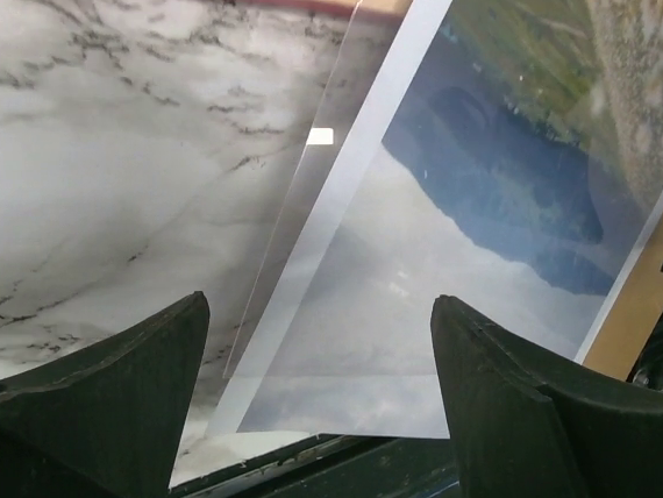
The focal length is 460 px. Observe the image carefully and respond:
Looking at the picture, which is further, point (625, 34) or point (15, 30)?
point (625, 34)

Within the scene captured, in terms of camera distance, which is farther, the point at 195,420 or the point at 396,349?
the point at 396,349

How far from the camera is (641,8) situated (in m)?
0.241

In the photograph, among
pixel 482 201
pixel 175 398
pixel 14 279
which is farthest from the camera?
pixel 482 201

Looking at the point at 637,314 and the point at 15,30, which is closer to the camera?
the point at 15,30

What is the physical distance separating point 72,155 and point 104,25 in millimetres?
41

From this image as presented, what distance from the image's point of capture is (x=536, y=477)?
0.073 meters

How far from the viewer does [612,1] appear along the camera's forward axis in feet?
0.735

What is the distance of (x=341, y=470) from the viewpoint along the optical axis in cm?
26.1

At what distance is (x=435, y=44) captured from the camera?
171 mm

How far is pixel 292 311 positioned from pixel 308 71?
95 millimetres

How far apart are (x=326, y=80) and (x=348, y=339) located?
0.370ft

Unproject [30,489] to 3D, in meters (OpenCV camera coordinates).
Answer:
(-0.043, 0.034, 0.065)

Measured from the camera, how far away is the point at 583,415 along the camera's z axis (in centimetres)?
5.9

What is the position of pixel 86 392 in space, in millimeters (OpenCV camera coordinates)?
(-42, 24, 78)

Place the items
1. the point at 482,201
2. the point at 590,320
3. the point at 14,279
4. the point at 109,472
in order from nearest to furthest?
the point at 109,472, the point at 14,279, the point at 482,201, the point at 590,320

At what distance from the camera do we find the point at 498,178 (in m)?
0.226

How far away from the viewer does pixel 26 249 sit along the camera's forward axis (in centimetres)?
14.6

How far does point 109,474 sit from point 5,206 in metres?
0.097

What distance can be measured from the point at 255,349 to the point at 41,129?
0.348 feet

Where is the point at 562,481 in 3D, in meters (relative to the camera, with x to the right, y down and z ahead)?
(0.034, 0.034, 0.065)

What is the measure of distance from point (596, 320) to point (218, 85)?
324mm

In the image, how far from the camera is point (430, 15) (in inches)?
6.23
